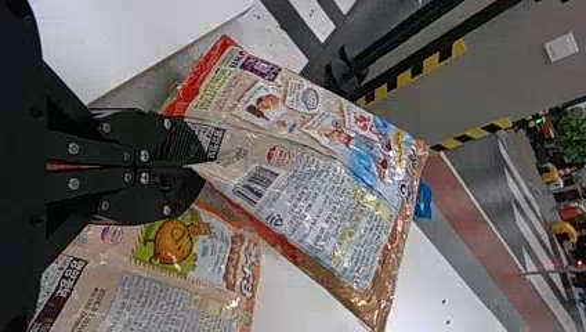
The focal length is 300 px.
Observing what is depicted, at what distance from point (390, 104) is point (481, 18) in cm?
114.0

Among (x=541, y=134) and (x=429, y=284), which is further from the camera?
(x=541, y=134)

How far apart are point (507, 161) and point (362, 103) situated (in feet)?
18.822

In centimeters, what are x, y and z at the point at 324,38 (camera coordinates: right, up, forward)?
(20.4, 97.9, 231.3)

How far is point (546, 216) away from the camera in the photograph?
7.413 metres

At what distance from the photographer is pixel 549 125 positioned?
319.57 inches

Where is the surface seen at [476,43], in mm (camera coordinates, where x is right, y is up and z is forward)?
(1058, 719, 1765)

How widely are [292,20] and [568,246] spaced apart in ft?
30.395

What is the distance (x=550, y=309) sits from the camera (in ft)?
14.724

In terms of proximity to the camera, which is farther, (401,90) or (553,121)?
(553,121)

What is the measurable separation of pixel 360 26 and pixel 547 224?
24.697 feet

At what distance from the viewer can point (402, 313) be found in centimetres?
55.0

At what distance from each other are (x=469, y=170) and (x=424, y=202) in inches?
84.78

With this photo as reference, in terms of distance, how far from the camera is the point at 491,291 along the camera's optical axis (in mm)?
3036

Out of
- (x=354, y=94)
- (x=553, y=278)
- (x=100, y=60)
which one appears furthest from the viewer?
(x=553, y=278)

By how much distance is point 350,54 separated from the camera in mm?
2503

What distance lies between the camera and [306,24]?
2186mm

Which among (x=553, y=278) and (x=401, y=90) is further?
(x=553, y=278)

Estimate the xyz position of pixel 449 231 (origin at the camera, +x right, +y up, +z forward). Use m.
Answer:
(1.425, -0.628, 2.797)

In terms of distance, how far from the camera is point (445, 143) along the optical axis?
224.0 cm

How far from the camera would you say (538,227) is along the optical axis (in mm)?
6225

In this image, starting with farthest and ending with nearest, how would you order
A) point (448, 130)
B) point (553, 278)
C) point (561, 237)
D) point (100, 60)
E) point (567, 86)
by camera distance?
1. point (561, 237)
2. point (553, 278)
3. point (448, 130)
4. point (567, 86)
5. point (100, 60)

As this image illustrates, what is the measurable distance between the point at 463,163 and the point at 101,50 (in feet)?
14.460
